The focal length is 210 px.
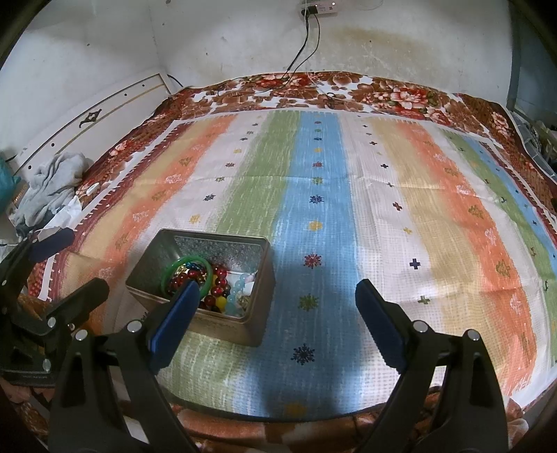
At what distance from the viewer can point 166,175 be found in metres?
0.461

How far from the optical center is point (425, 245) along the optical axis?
0.256 meters

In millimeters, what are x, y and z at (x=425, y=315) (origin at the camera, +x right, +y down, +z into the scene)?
(169, 104, 189)

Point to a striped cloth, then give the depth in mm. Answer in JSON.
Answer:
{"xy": [348, 195], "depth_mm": 344}

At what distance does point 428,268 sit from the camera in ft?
0.760

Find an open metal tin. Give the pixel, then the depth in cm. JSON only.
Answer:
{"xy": [254, 335], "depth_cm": 17.7}

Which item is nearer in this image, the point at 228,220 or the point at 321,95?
the point at 228,220

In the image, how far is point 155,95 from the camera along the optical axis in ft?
3.082

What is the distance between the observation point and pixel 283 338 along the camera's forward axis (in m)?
0.196

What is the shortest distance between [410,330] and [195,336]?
21.5cm

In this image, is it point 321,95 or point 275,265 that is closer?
point 275,265

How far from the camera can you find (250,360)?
18.2 cm

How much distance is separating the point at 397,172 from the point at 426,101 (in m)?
0.644

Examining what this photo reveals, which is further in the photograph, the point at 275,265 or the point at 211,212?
the point at 211,212

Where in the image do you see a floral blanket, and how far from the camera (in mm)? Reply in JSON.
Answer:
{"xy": [393, 92], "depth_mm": 697}

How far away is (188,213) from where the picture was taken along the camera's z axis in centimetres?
35.0

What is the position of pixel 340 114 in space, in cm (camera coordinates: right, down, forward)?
(20.5, -37.0, 62.6)

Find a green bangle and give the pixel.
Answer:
(166, 275)

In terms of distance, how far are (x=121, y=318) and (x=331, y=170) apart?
1.434 feet

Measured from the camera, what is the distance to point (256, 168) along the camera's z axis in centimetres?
43.2

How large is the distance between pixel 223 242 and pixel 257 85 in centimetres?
98.1
